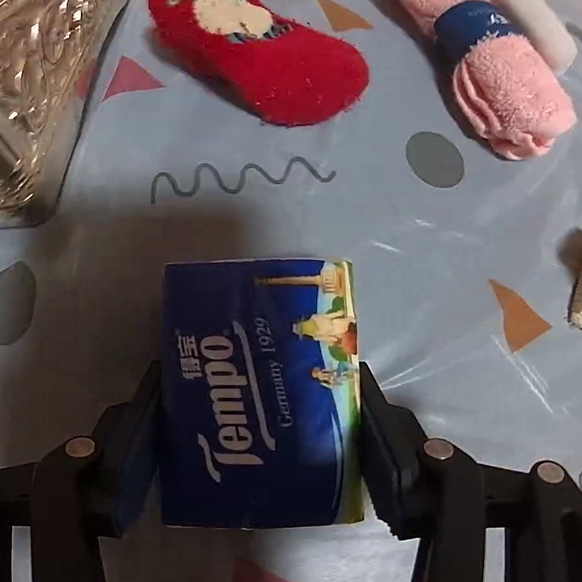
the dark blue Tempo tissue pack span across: 0.050 m
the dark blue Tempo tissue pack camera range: 0.092 m
